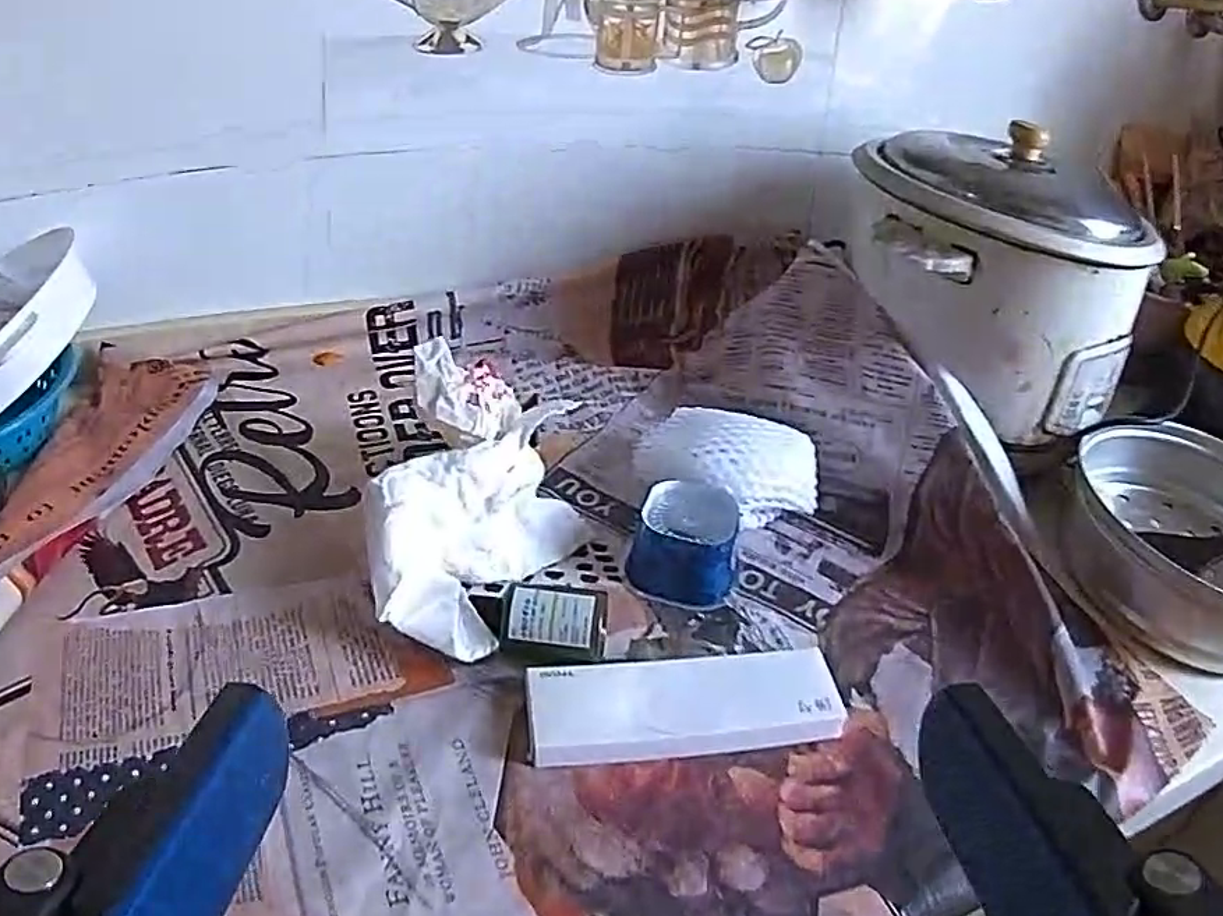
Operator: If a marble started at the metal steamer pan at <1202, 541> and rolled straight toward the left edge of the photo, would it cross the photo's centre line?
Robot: Yes
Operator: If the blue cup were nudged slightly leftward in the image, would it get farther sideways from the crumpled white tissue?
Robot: No
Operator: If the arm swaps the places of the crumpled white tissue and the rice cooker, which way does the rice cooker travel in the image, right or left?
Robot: Left
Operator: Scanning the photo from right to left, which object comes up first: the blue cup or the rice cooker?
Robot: The rice cooker
